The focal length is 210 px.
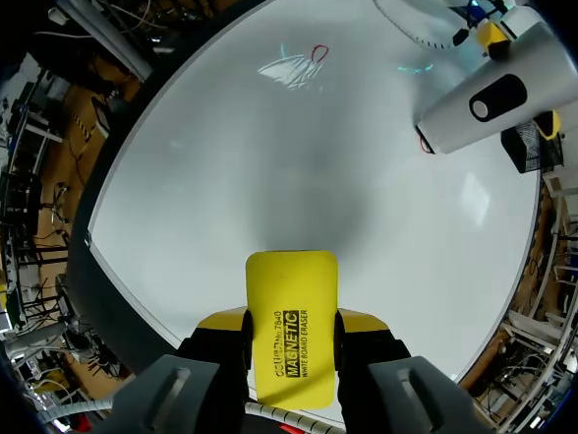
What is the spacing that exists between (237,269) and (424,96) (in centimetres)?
28.3

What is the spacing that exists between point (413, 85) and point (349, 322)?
0.26 m

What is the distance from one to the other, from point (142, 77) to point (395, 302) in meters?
0.46

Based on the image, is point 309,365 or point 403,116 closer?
point 309,365

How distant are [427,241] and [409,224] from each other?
0.03 metres

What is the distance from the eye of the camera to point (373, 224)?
0.577 ft

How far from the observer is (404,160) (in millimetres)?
177

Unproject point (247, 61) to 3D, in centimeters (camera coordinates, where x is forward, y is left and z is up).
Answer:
(19.4, 5.1, 18.6)

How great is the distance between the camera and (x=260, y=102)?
18.9cm

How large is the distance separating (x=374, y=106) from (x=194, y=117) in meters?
0.19

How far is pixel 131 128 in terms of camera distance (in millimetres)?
202

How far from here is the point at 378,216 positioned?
17.6 centimetres

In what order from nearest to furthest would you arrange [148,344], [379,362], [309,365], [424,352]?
[379,362] → [309,365] → [424,352] → [148,344]

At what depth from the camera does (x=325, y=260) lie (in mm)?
96

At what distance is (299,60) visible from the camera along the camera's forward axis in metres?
0.19

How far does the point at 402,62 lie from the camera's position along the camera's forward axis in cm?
18.2

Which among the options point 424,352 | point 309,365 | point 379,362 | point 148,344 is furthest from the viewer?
point 148,344

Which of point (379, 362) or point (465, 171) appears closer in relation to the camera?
point (379, 362)

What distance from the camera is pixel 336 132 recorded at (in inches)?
7.18

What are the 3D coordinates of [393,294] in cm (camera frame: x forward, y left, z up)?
(17.1, -10.0, -7.4)

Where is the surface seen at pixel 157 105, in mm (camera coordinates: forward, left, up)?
(200, 170, 144)

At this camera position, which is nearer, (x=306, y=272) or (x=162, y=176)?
(x=306, y=272)

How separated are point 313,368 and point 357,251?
114 mm
